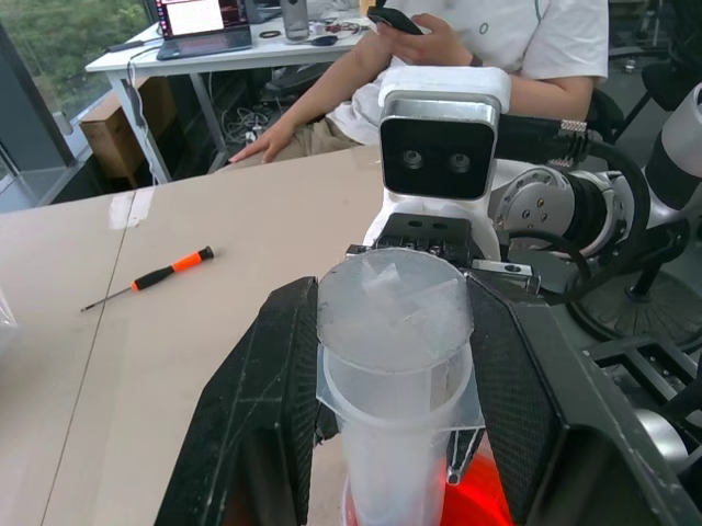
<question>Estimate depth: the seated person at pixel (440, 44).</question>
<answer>74.0 centimeters</answer>
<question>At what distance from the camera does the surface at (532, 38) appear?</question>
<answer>81.9 centimeters</answer>
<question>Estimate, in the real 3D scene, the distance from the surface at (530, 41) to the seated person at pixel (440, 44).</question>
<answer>21.5 centimeters</answer>
